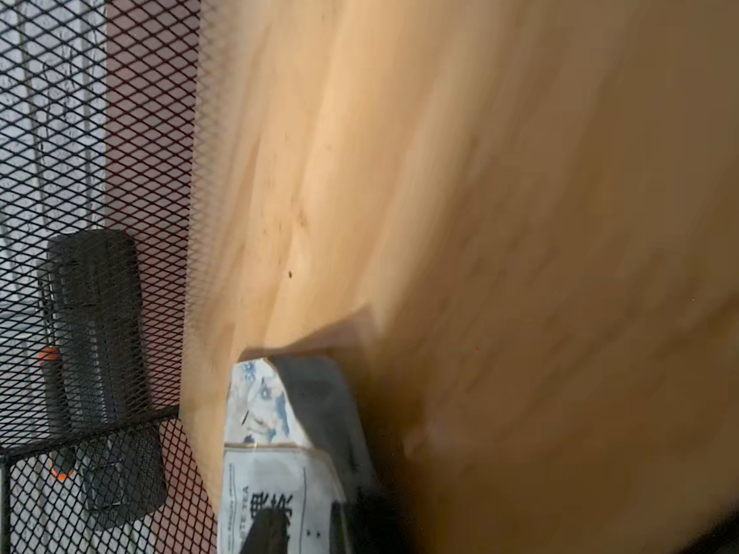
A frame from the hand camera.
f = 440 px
Estimate the camera's range to point (381,15). Report lengths in m.
about 0.075 metres
Any idea how far point (287,127) is from point (90,273)? Report lengths in m.
about 0.297 metres
Could you estimate how far point (90,273) is from the camera? Report lengths in m.
about 0.323 metres
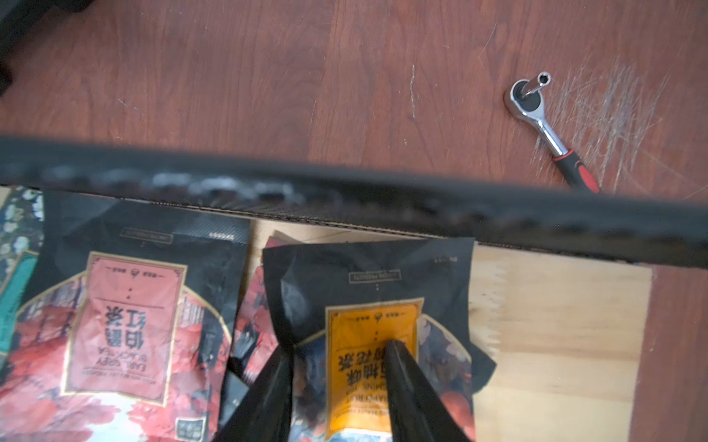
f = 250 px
Estimate the camera's range to point (238,115). Report lengths in m.
about 0.264 metres
Any idea how far point (206,300) is from point (422,76)? Report lengths in m.
about 0.280 metres
Could you estimate how far point (336,132) is from the camera? Report lengths in m.
about 0.268 metres
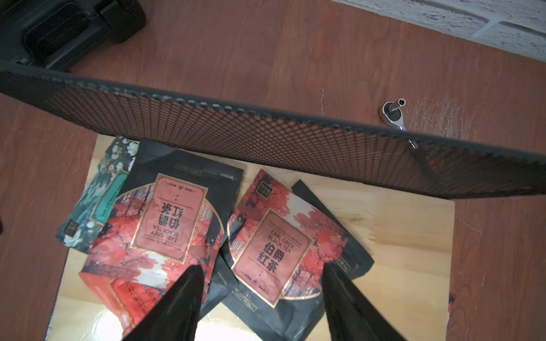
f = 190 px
Estimate the camera's range to point (53,18). Report lengths in m.
about 0.264 metres
Any idea how far point (355,326) is from point (403,311)? Report lengths in m.
about 0.113 metres
Could you estimate how far point (295,17) is from the camera? Report lengths in m.
about 0.347 metres
